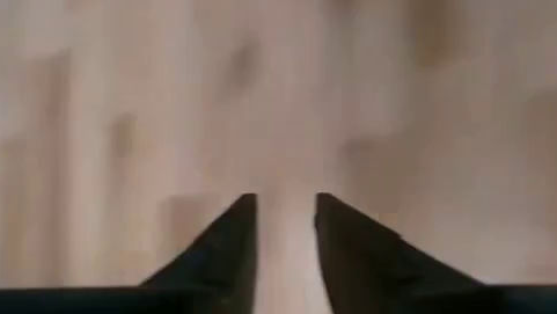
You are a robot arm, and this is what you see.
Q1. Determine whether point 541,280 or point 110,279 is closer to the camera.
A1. Point 541,280 sits closer.

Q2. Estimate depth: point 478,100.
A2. It's 0.258m away.

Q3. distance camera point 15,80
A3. The depth is 0.311m.

